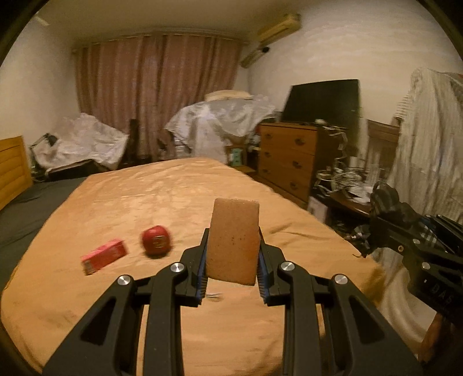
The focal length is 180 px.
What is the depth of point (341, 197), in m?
0.957
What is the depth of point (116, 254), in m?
0.333
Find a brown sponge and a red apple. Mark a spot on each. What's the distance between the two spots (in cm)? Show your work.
Brown sponge: at (233, 240), depth ~ 9.2 cm
Red apple: at (155, 238), depth ~ 36.1 cm
Gap across the image ~ 19.3 cm
Depth gap = 36.1 - 9.2 = 26.9 cm
Total distance = sqrt(gap across the image**2 + depth gap**2) = sqrt(19.3**2 + 26.9**2) = 33.1 cm
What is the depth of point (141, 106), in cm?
194.6
